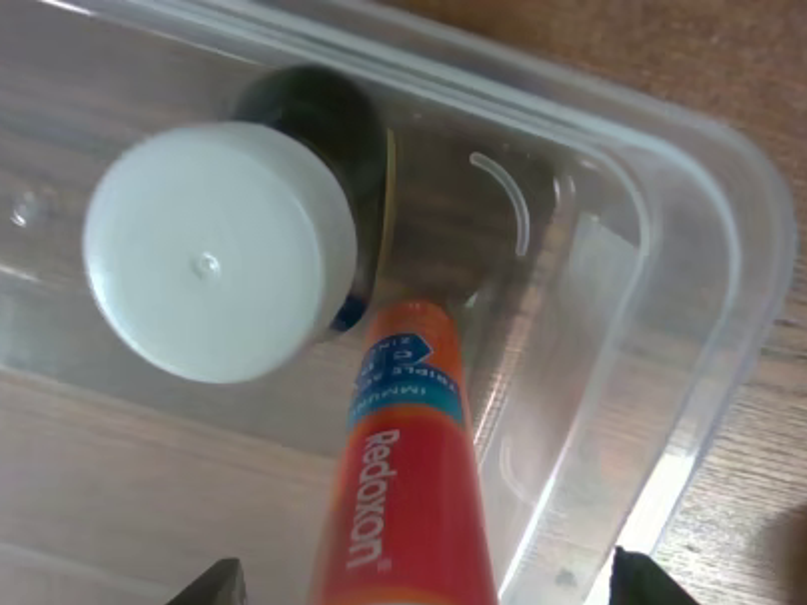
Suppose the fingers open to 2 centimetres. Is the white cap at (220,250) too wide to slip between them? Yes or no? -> yes
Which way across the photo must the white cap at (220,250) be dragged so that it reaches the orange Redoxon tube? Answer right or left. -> right
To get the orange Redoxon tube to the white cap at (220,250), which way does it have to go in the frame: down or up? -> up
